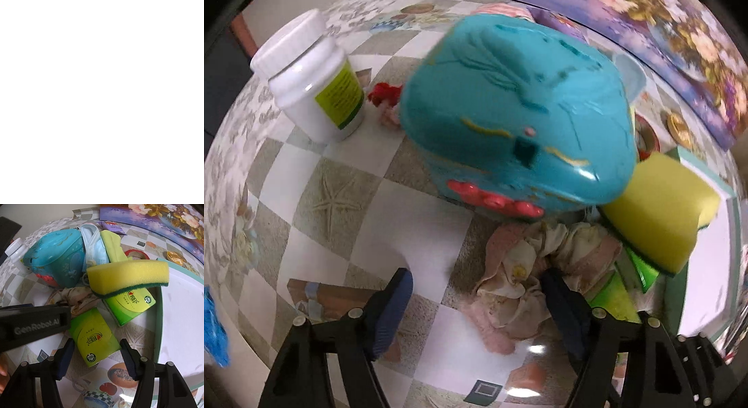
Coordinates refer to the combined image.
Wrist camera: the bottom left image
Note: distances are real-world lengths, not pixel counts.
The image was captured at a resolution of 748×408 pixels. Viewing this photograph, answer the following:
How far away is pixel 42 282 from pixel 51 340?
0.124 meters

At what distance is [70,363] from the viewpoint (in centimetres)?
11.6

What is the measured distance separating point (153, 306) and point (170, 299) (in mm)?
41

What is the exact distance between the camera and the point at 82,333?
4.21 inches

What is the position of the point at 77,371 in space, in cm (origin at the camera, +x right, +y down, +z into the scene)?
(-3.4, 9.2, 11.1)

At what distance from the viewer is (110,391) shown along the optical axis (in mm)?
97

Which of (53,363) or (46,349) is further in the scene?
(46,349)

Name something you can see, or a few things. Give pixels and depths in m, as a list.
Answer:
- tissue pack (96, 337): 0.104 m

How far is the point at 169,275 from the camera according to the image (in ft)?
0.523

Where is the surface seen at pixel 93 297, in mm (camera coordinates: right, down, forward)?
(-10, -11, 123)

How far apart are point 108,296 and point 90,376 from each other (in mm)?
110

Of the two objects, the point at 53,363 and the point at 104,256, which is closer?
the point at 53,363

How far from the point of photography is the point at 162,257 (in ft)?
0.610

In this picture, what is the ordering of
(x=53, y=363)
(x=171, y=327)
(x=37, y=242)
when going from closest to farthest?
(x=53, y=363)
(x=37, y=242)
(x=171, y=327)

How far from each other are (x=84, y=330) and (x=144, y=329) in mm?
85

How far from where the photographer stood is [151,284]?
89mm

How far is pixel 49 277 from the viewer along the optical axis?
0.122m

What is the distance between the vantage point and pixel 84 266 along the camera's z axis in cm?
15.4
